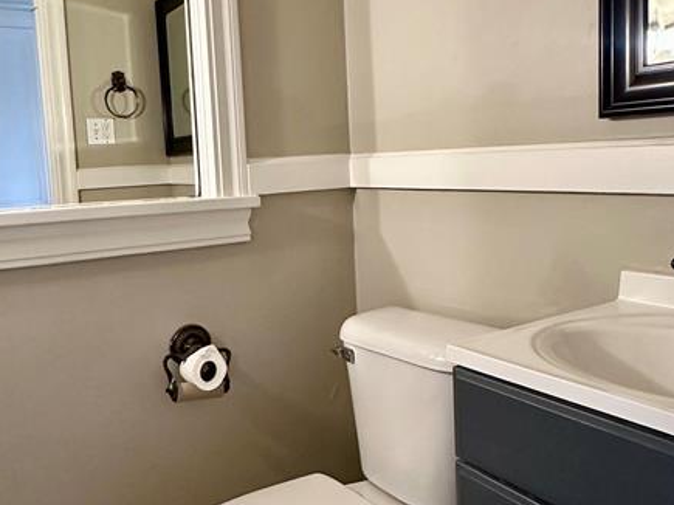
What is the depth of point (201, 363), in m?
1.592
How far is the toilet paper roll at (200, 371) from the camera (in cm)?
154.2
